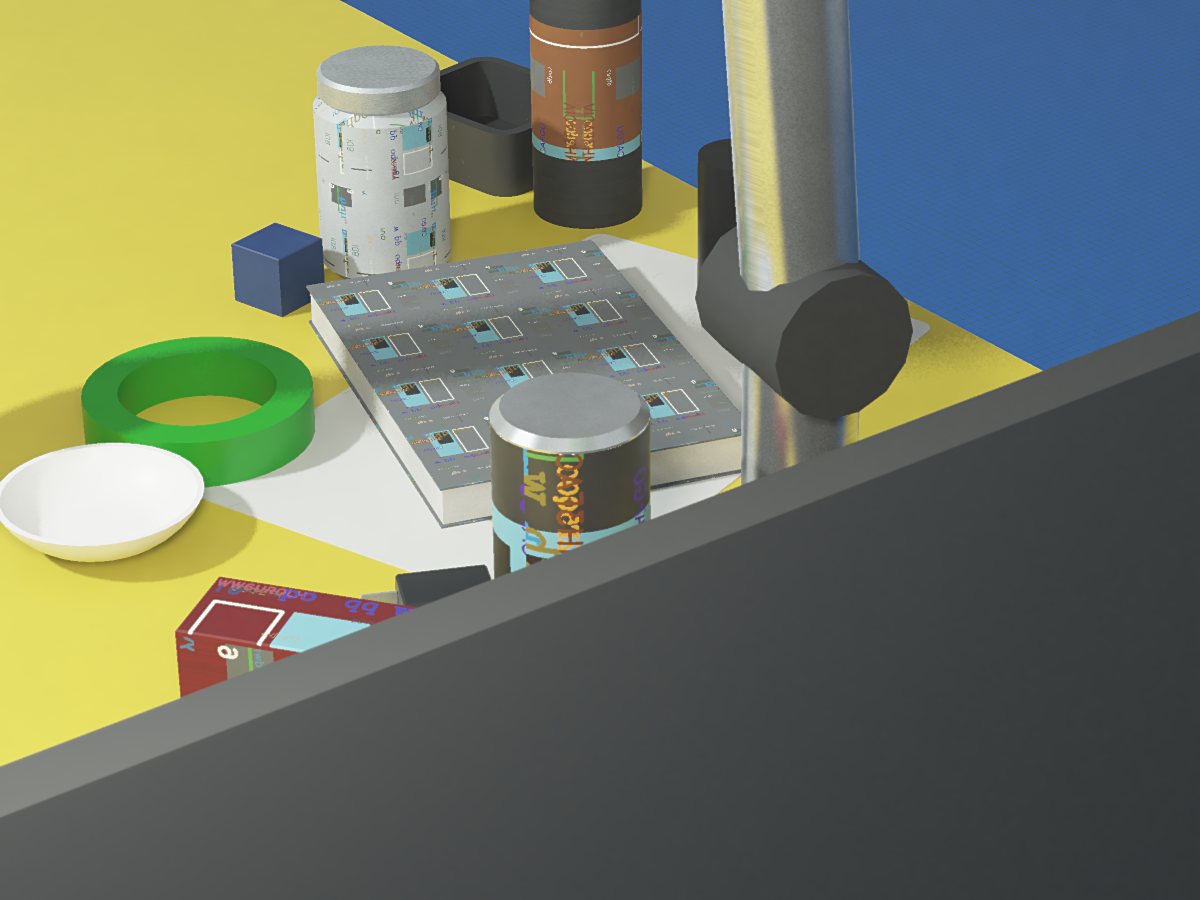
Estimate how far from the lens the jar at <381, 161> is.
A. 113 centimetres
B. 169 centimetres
C. 75 centimetres

B

Q: distance between the block at <277, 268> and the bowl at <99, 500>?
A. 21 centimetres
B. 38 centimetres

A

In terms of distance to the camera, which is greater: the spot at pixel <566, 540> or the spot at pixel <323, 337>?
A. the spot at pixel <566, 540>
B. the spot at pixel <323, 337>

B

depth of the spot at pixel <147, 456>
A. 287 centimetres
B. 81 centimetres
C. 153 centimetres

C

Okay, the spot at pixel <522, 107> versus the spot at pixel <653, 22>: which one's closer to the camera?
A. the spot at pixel <653, 22>
B. the spot at pixel <522, 107>

B

Is the block at <277, 268> more distant from the camera than 280 centimetres?
A. Yes
B. No

B

Give me the range from the camera to the spot at pixel <668, 530>.
A. 141 centimetres
B. 92 centimetres
C. 215 centimetres

B

Quick one: depth of the bowl at <99, 500>?
A. 152 centimetres
B. 257 centimetres
C. 90 centimetres

A

